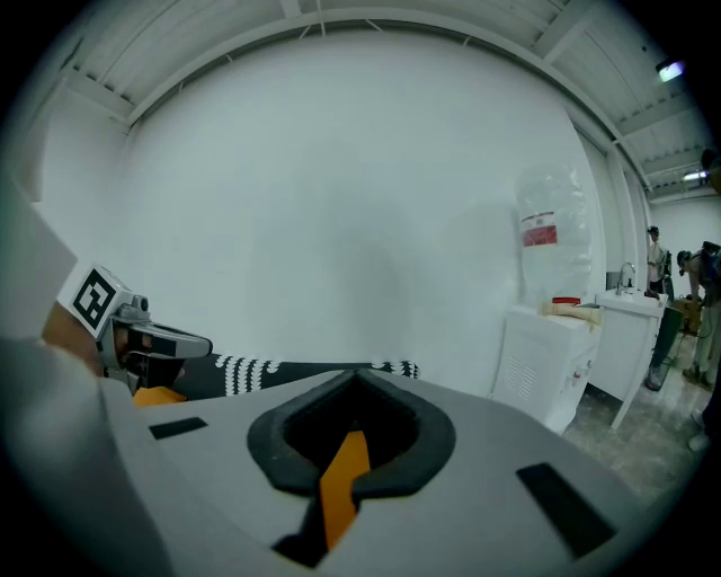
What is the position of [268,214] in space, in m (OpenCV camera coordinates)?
(-0.342, -0.270, 0.601)

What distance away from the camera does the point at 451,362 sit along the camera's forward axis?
0.598 metres

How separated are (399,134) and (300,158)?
16.45 inches

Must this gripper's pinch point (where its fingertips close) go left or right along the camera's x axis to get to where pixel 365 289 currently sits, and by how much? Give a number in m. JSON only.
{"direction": "right", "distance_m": 0.040}

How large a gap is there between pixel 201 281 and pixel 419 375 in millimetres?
1041

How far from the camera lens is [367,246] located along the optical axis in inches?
23.34

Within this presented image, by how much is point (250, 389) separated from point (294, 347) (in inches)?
9.99

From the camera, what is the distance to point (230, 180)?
0.601 metres

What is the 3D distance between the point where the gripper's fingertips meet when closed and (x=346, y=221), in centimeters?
55.8

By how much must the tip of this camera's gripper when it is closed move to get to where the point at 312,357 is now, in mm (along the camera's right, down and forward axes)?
(-162, 236, 515)

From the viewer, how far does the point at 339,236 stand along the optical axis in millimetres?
595

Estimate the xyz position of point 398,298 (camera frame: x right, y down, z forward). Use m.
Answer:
(0.151, 0.052, 0.598)

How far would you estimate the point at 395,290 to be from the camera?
59.7 cm

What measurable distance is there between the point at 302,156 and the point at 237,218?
37.3 centimetres

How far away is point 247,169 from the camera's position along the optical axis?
23.41 inches

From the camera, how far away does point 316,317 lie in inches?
24.17

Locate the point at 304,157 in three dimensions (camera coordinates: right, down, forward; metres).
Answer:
(-0.207, -0.510, 0.582)

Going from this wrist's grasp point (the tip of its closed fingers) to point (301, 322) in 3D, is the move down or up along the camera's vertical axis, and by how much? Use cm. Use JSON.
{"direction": "down", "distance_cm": 9.5}

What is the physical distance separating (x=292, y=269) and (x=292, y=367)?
1.225 feet

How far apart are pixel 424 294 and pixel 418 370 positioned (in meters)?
0.293

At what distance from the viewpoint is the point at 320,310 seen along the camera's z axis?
2.007ft

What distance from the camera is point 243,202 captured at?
1.978ft
